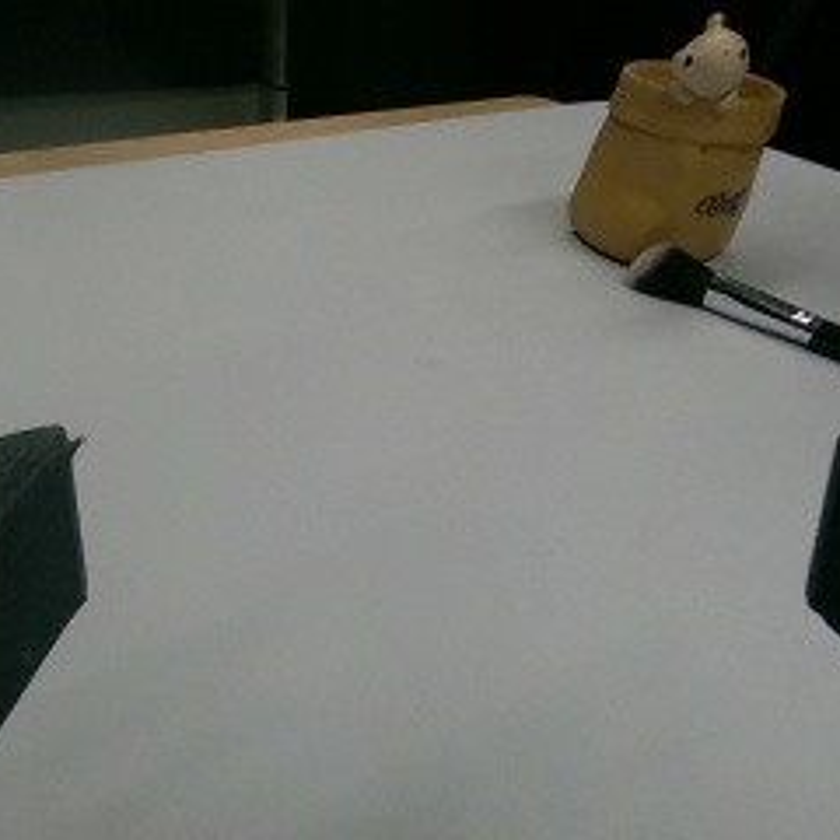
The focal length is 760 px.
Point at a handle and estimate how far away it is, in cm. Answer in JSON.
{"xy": [838, 341], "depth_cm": 30.3}
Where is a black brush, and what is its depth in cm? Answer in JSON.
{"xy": [670, 271], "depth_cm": 33.1}
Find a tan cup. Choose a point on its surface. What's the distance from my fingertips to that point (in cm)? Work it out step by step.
Where the fingertips would meet: at (433, 471), depth ≈ 11.4 cm
Tan cup: at (663, 187), depth ≈ 33.8 cm
Forward = object depth − fingertip depth = 33.8 − 11.4 = 22.4 cm
Right of the fingertips ≈ 12.2 cm
Down from the fingertips ≈ -11.2 cm
Total distance = √(forward² + right² + down²) = √(22.4² + 12.2² + (-11.2)²) = 27.9 cm
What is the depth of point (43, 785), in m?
0.146
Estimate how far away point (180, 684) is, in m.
0.166
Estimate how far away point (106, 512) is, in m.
0.205
